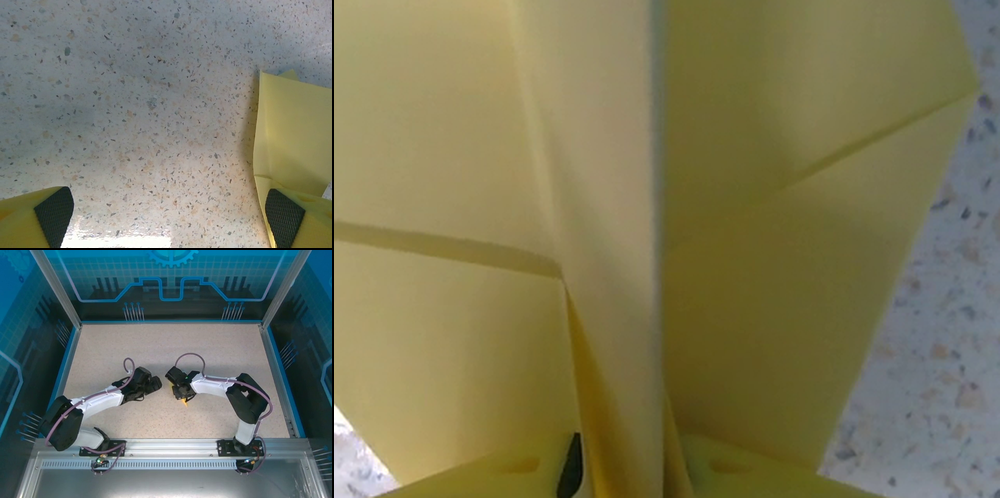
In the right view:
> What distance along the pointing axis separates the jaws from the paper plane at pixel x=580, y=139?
Estimated 20 millimetres.
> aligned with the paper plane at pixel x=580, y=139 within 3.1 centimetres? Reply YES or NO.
NO
